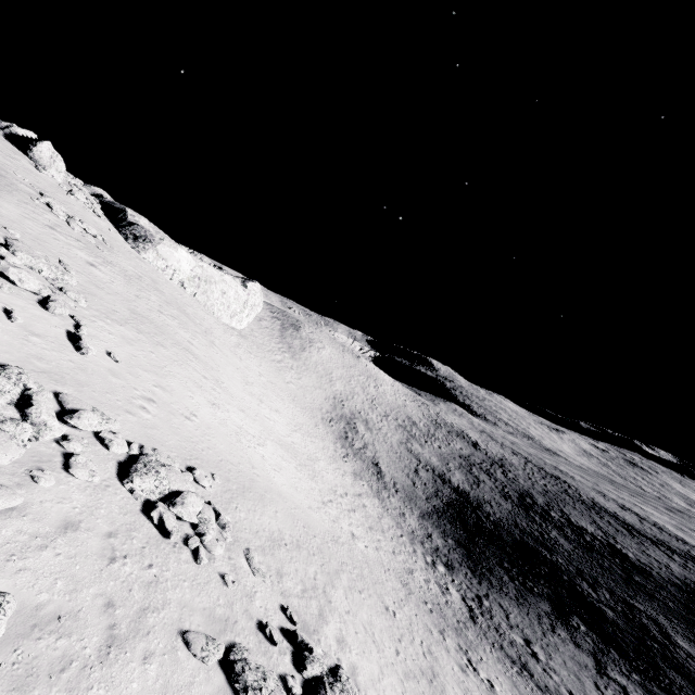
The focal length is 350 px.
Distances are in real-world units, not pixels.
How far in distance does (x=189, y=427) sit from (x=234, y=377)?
627 inches

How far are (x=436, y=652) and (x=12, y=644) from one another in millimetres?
19856

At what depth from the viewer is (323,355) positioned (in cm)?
7369

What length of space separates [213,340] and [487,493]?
48337 mm

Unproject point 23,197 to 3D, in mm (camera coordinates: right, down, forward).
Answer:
(-21702, -10070, 23266)

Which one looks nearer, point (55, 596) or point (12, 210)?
point (55, 596)

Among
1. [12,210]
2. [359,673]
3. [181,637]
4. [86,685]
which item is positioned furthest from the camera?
[12,210]

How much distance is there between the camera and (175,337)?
2564cm

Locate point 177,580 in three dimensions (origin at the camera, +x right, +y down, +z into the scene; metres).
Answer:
(-4.37, 5.99, 8.94)

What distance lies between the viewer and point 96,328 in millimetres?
16625

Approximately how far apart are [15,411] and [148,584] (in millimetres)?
5505

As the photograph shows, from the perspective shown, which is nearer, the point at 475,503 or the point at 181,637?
the point at 181,637

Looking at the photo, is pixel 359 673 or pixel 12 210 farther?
pixel 12 210

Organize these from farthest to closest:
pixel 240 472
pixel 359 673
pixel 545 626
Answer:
pixel 545 626, pixel 240 472, pixel 359 673

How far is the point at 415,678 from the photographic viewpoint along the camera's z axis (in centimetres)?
1421

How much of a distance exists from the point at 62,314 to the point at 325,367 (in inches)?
2188

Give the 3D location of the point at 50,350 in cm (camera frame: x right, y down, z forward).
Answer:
(-1072, 10, 1255)

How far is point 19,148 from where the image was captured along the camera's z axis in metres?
34.3

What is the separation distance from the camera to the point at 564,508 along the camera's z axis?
61.8 m

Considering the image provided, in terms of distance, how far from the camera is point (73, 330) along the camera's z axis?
14.9 m

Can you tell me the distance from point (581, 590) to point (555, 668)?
58.6ft

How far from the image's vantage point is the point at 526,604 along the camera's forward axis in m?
31.9

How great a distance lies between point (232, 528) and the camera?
13.3 meters
